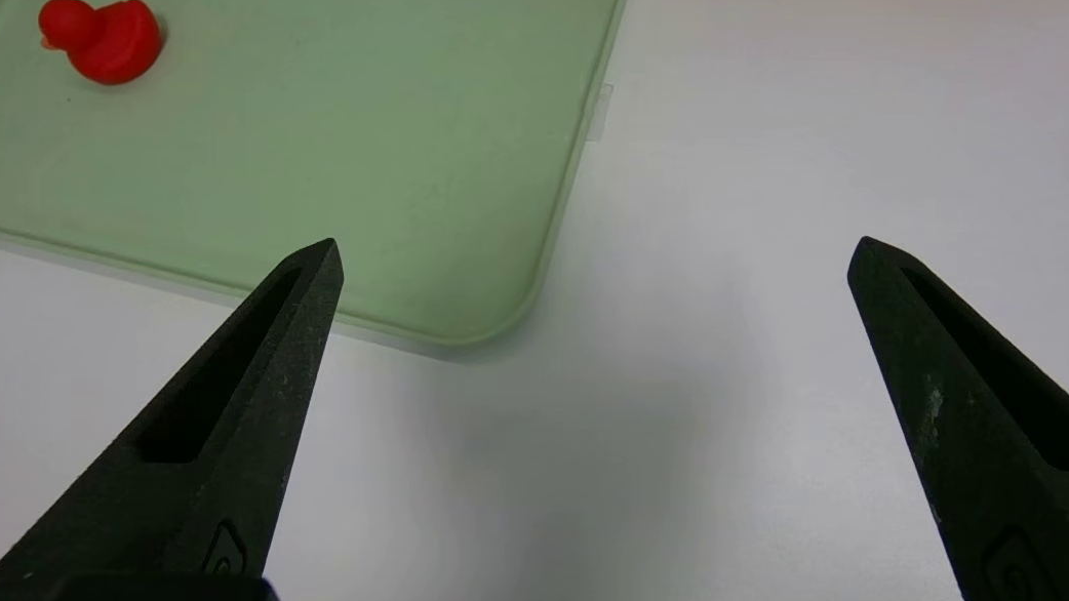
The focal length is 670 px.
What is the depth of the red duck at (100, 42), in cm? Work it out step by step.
Real size ≈ 4.0 cm
Edges: (99, 84), (102, 7)
Size in the image = √((102 − 99)² + (84 − 7)²) = 77 px
Depth = focal length × real size / size in the image = 670 × 4.0 / 77 = 34.8 cm
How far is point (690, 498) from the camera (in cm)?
23.7
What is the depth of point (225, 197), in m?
0.318
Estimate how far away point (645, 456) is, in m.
0.244
